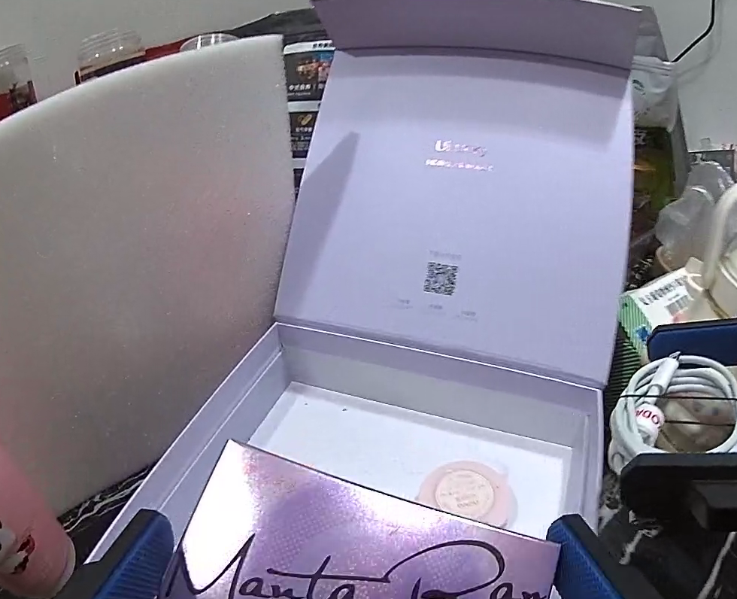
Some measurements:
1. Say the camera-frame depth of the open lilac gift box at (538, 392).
265 millimeters.
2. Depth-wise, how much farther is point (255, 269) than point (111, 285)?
70 millimeters.
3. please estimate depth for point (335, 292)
308 millimeters.
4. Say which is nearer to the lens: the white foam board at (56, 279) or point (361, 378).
The white foam board at (56, 279).
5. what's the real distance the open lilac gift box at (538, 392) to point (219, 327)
211 millimeters.
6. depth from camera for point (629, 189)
254 millimeters.
